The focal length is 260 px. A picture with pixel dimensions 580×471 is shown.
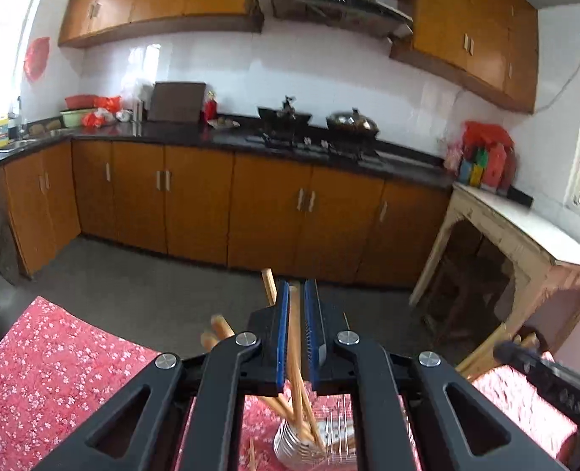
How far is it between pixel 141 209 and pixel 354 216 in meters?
1.192

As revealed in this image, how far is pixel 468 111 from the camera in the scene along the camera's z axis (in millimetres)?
1478

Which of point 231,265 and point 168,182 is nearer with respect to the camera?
point 168,182

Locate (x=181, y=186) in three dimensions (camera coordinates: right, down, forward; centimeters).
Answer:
(-56.4, -24.8, 125.6)

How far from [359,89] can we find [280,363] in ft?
5.905

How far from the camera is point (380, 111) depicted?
5.099 ft

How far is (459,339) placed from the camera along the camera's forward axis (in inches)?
46.23

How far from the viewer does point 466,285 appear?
0.987 meters

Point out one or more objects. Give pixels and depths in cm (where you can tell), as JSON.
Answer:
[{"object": "red floral tablecloth", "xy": [53, 370]}, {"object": "slotted metal utensil holder", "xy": [298, 450]}, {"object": "white side table", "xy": [521, 235], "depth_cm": 65.7}, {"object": "wooden chopstick", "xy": [294, 341]}]

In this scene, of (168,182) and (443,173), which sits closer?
(168,182)

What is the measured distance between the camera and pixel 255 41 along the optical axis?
1.363 m

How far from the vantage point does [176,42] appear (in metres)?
1.343

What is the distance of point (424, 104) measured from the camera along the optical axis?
59.13 inches

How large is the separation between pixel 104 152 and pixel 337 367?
1622 mm

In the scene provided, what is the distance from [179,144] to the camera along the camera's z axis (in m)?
1.153

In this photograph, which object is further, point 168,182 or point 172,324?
point 168,182

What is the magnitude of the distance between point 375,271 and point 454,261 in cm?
48.9

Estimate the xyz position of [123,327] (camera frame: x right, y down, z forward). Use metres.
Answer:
(-0.766, 0.434, 0.970)
